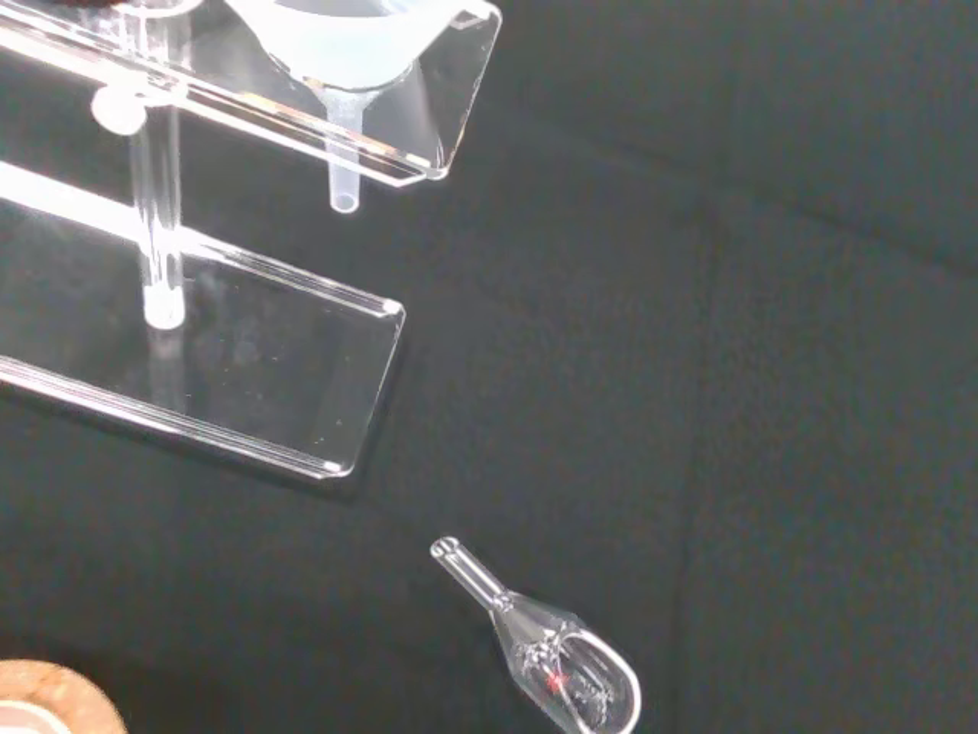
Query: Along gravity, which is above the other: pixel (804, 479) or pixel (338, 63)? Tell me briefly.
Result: The one that's higher is pixel (338, 63).
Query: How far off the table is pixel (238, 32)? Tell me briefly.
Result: Measured up from the table, pixel (238, 32) is at 18.9 centimetres.
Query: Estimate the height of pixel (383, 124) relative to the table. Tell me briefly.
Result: Relative to the table, the height of pixel (383, 124) is 18.8 centimetres.
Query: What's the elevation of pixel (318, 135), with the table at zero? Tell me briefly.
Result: Relative to the table, the height of pixel (318, 135) is 18.6 centimetres.
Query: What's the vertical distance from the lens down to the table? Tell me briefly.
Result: The lens's height over the table is 37.9 centimetres.
